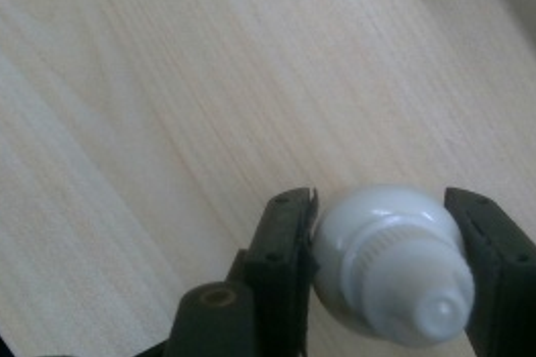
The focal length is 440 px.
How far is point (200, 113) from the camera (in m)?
0.130
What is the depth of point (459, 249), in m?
0.089
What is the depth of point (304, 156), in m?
0.132
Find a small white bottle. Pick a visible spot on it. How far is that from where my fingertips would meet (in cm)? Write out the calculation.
Where the fingertips would meet: pixel (370, 219), depth ≈ 11.2 cm
Small white bottle: pixel (394, 282), depth ≈ 7.2 cm
Ahead = object depth - fingertip depth = 7.2 - 11.2 = -4.0 cm
Right of the fingertips ≈ 0.1 cm
Down from the fingertips ≈ 0.8 cm
Total distance = √(ahead² + right² + down²) = √((-4.0)² + 0.1² + 0.8²) = 4.1 cm
